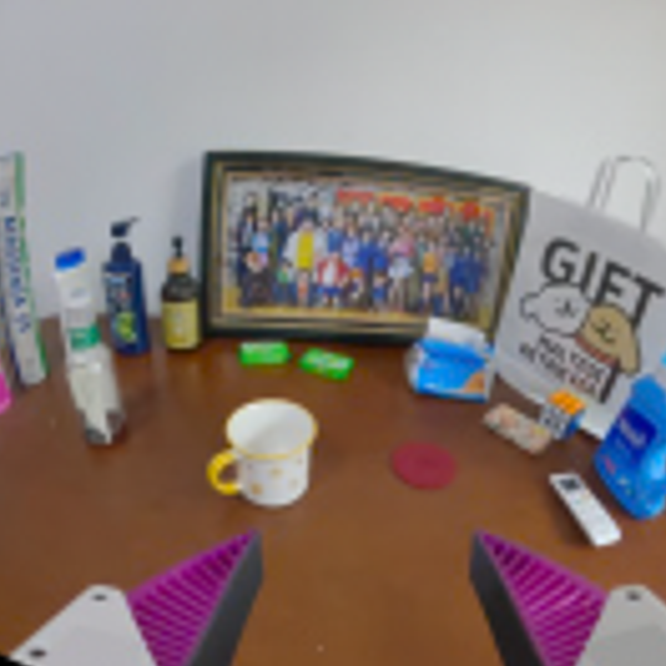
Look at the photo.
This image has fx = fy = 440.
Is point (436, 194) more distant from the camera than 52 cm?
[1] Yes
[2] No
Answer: 1
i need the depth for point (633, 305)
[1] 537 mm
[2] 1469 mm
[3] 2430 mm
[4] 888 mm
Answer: 1
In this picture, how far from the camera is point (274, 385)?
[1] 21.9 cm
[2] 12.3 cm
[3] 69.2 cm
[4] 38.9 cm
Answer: 3
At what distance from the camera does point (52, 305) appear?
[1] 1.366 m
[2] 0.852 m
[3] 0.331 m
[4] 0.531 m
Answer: 2
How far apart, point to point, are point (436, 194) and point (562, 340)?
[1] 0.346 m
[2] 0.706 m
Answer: 1
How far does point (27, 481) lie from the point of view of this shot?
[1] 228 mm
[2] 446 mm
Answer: 2
